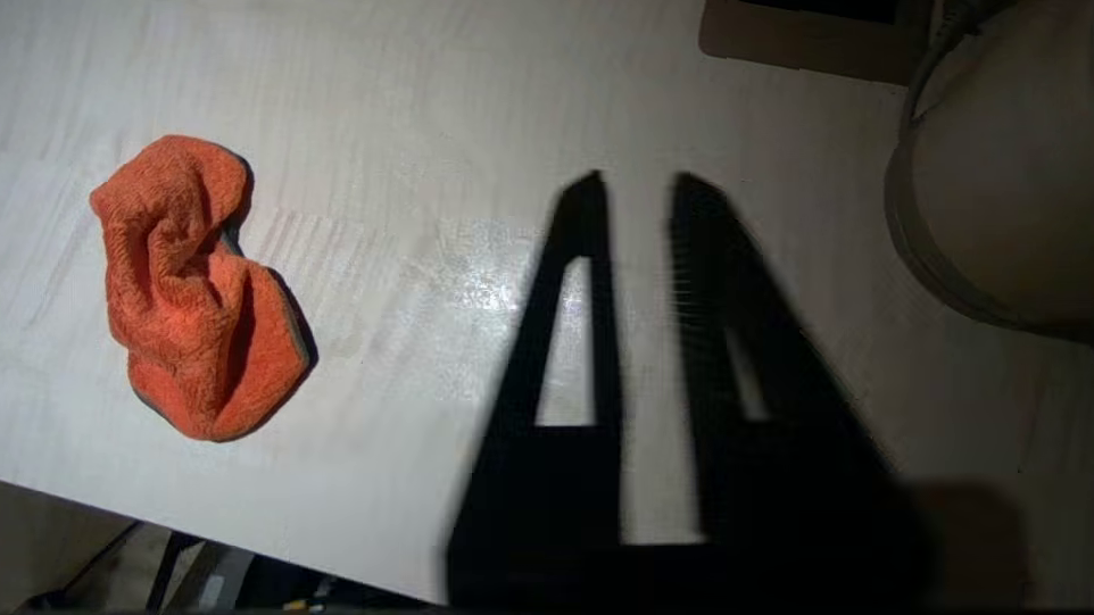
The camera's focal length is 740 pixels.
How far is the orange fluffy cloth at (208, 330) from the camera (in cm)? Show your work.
True size ≈ 17.5 cm
Endpoints: (143, 150), (245, 432)
Size in pixels = sqrt((245 - 143)^2 + (432 - 150)^2) = 300 px
Distance = focal length * true size / size in pixels = 740 * 17.5 / 300 = 43.2 cm
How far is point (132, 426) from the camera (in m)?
0.443
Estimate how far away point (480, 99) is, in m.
0.469
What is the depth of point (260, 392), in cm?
42.3
